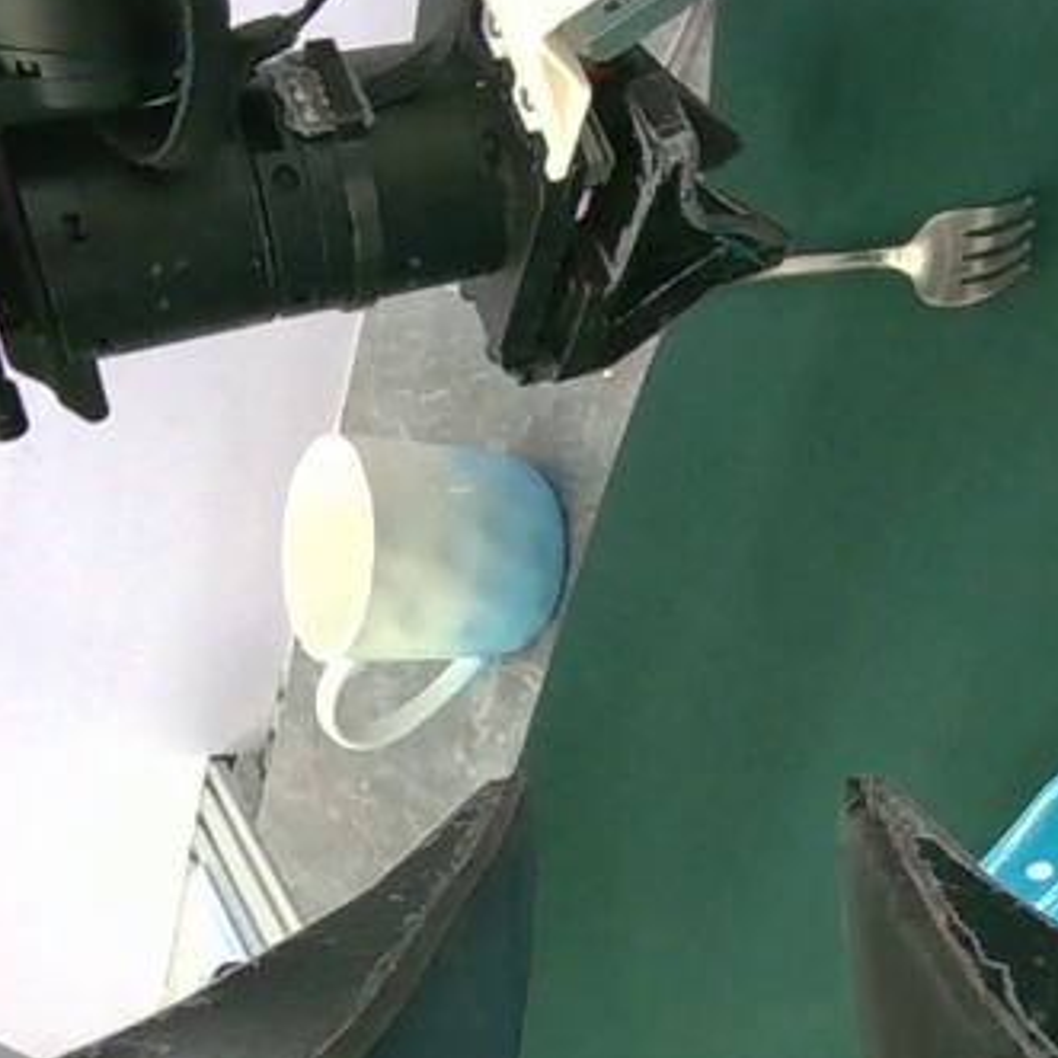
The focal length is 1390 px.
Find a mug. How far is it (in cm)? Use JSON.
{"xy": [420, 519], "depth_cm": 52.2}
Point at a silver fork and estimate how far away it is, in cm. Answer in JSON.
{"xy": [963, 254], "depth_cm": 38.2}
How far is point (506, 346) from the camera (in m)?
0.359
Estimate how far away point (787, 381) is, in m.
0.446
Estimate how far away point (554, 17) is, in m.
0.274
